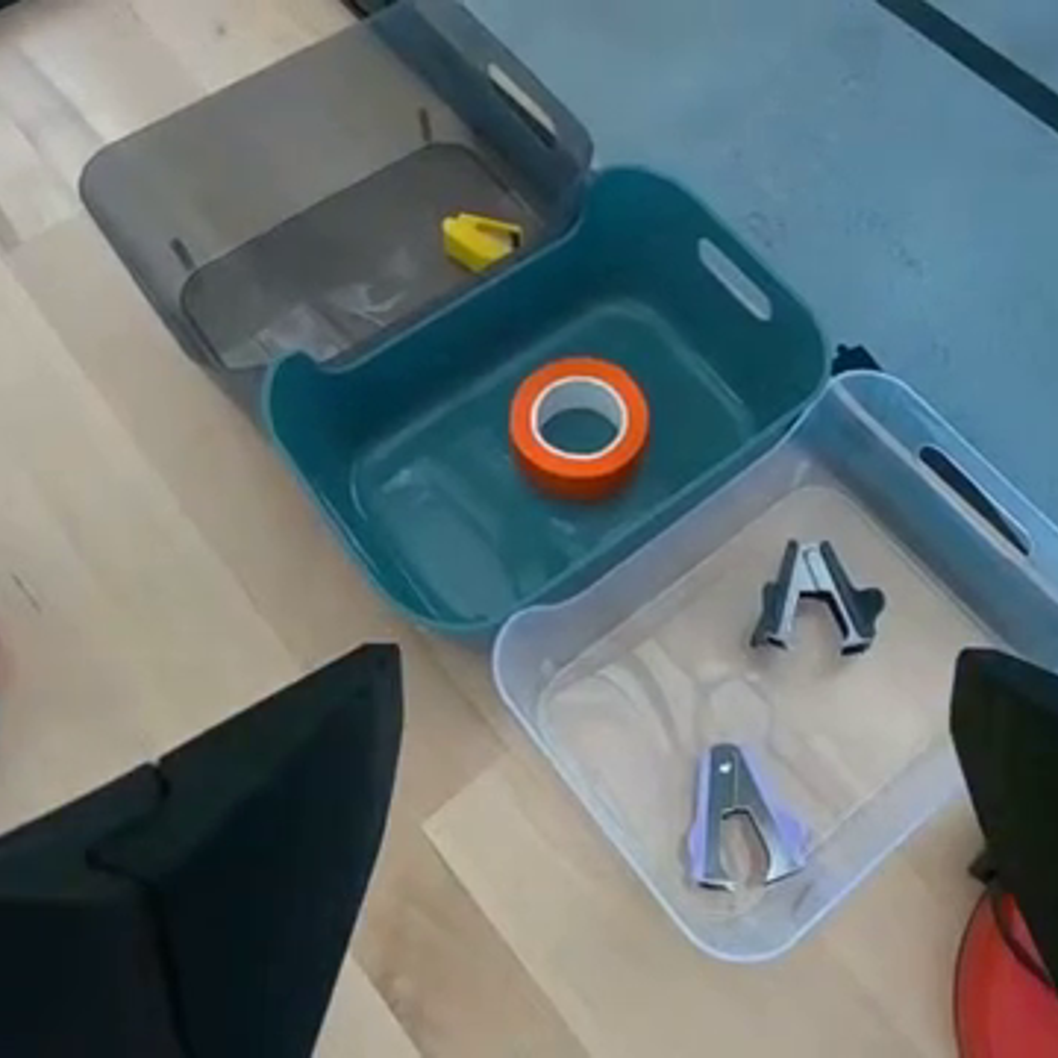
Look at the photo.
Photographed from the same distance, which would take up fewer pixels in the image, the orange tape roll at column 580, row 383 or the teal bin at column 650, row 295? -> the orange tape roll
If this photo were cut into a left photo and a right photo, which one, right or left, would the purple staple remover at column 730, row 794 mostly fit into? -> right
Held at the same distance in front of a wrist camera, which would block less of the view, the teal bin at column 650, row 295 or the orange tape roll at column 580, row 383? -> the orange tape roll
